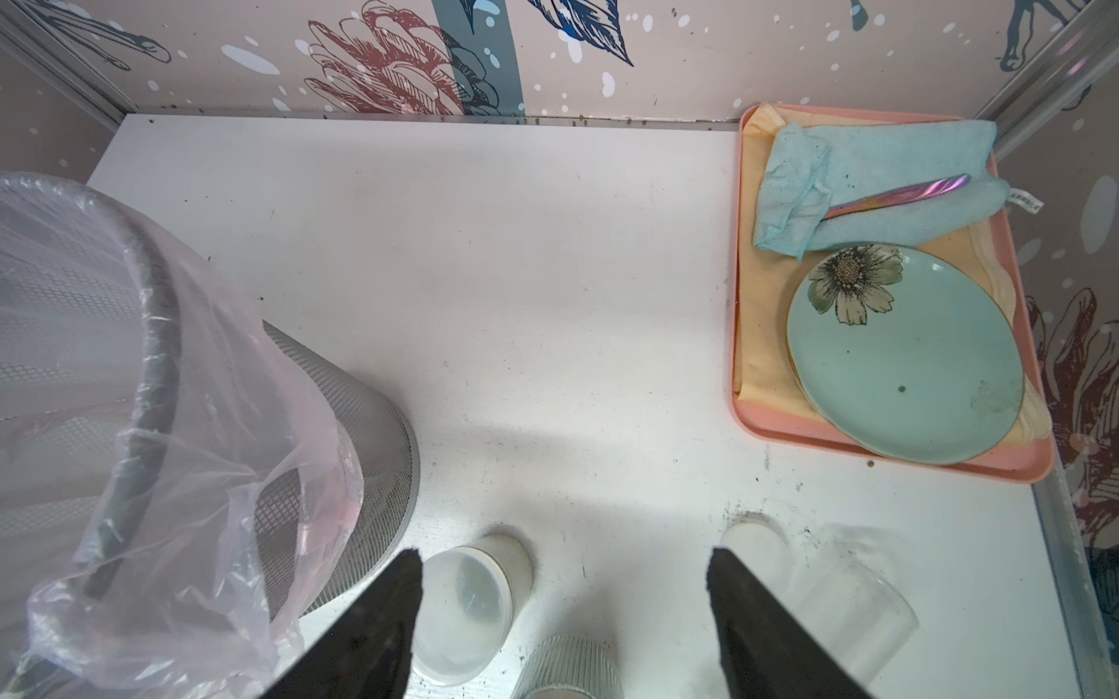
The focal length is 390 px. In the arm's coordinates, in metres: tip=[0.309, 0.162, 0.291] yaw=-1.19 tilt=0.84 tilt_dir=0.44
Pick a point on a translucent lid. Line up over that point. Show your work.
Translucent lid: pixel (464, 620)
Where the gripper would land: (584, 527)
Gap right in the picture: about -0.066 m
Gap up in the picture: about -0.042 m
Picture right, in the arm's axes = (cos(yaw), sin(yaw)) = (cos(-1.19), sin(-1.19)) = (0.372, -0.928)
Picture up, in the arm's axes = (-sin(yaw), cos(yaw)) = (0.928, 0.372)
Move = gap right * picture right + gap up * picture up = -0.066 * (0.372, -0.928) + (-0.042) * (0.928, 0.372) = (-0.064, 0.046) m
Goal = tip + move = (0.309, 0.162) + (-0.064, 0.046) = (0.245, 0.208) m
Distance to move = sqrt((-0.064)^2 + 0.046^2) = 0.079 m
Lined up before the move (within 0.02 m)? 0.079 >= 0.02, so no
